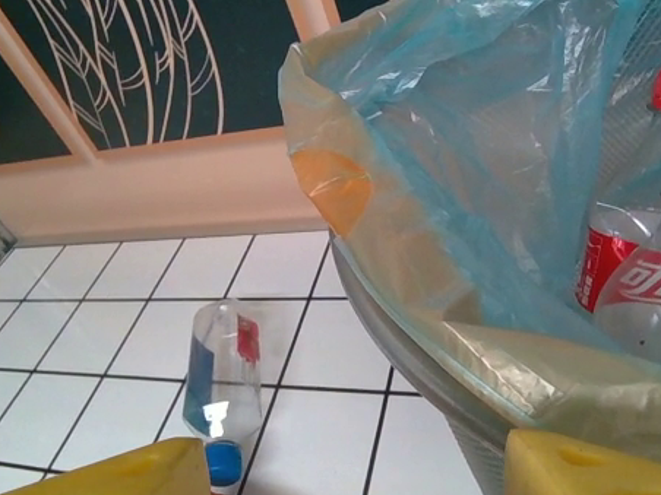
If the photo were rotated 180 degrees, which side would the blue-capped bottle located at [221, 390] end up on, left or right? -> Right
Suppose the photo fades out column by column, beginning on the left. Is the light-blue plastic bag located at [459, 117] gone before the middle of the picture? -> No
